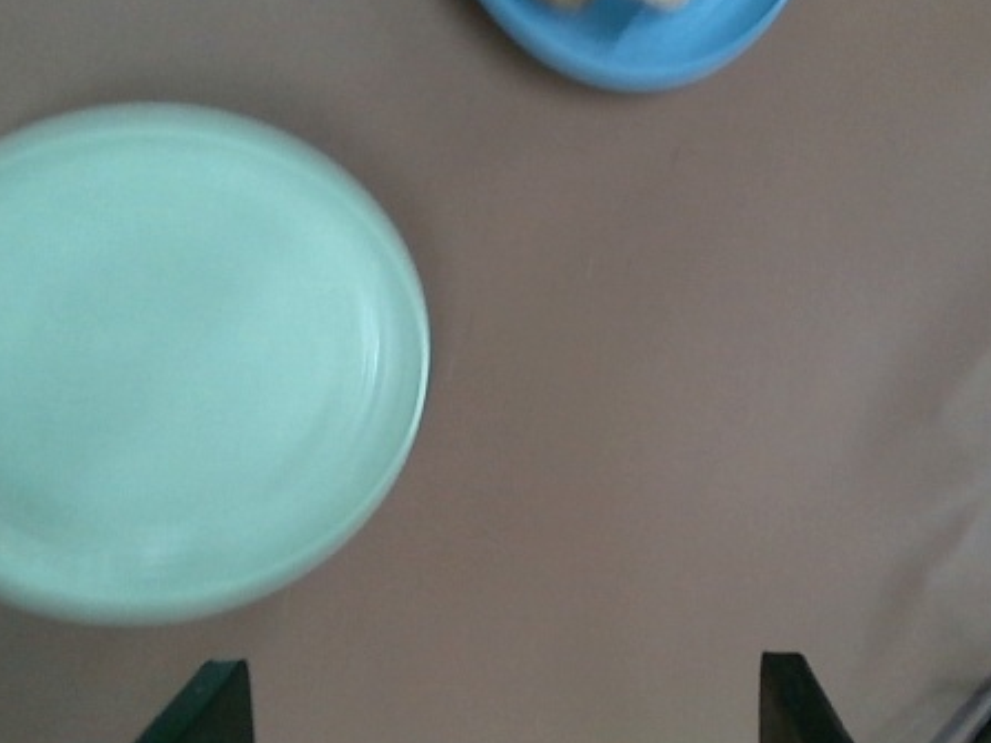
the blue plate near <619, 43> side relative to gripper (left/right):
right
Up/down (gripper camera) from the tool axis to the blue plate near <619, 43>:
up
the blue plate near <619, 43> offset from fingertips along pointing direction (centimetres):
24.1
